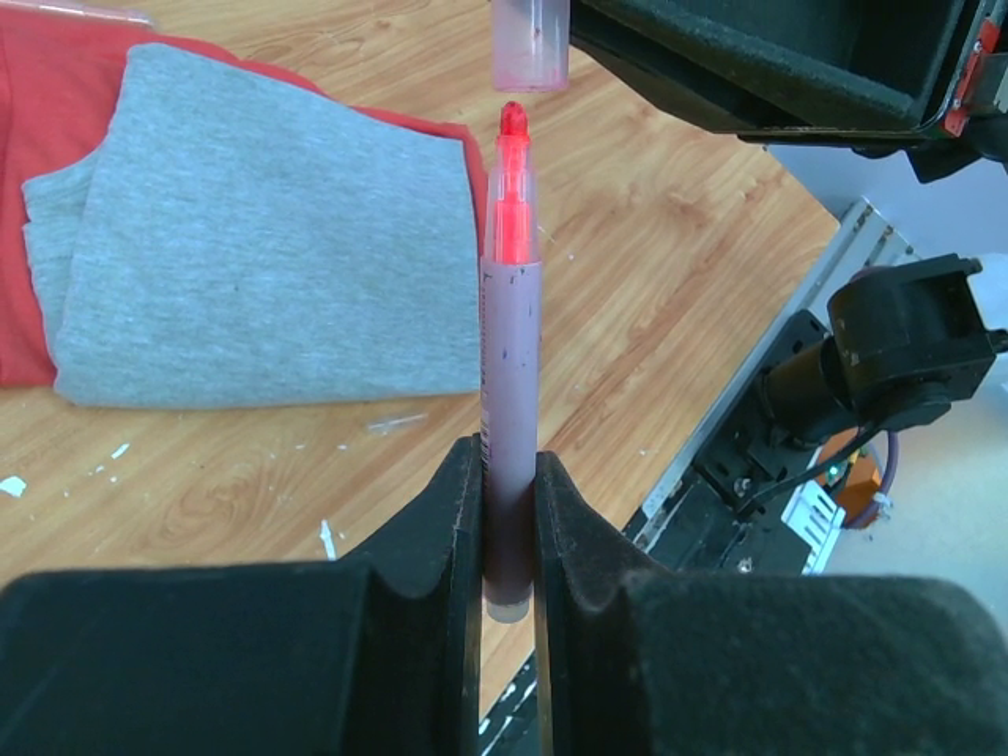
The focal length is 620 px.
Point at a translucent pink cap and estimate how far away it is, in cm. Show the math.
Position in the image: (529, 44)
Endpoints: (493, 46), (567, 46)
Size in the image = 567 - 493 = 74 px
Physical size ≈ 1.1 cm
Depth = focal length · physical size / size in the image = 620 · 1.1 / 74 = 9.2 cm
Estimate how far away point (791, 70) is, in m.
0.10
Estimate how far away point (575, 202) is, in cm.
46.1
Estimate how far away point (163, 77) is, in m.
0.32
